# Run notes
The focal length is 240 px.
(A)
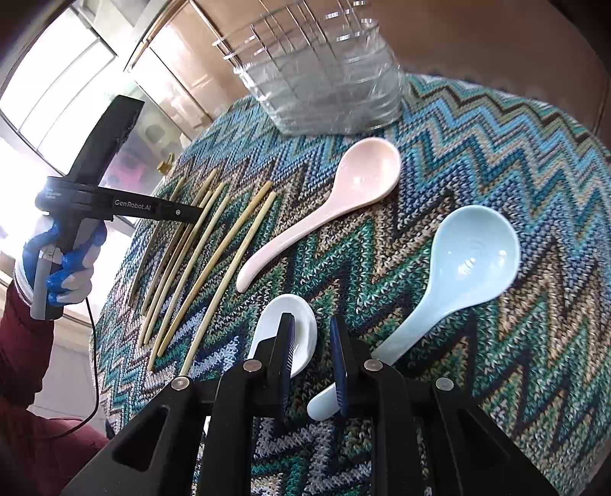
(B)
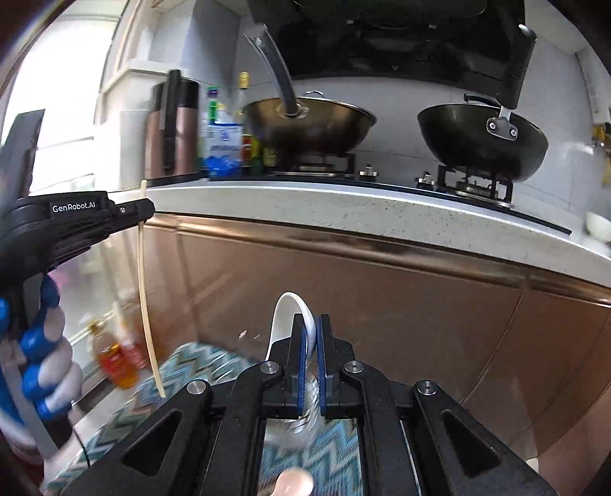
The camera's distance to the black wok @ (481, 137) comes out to 29.0 centimeters.
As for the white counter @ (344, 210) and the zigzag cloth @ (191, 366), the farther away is the zigzag cloth.
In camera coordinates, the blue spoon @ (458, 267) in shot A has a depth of 10.6 centimeters.
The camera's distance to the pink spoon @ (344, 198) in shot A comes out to 15.6 centimeters.
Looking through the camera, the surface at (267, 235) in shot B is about 31.1 centimeters away.
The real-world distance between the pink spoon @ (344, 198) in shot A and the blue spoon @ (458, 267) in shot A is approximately 8.7 centimeters.
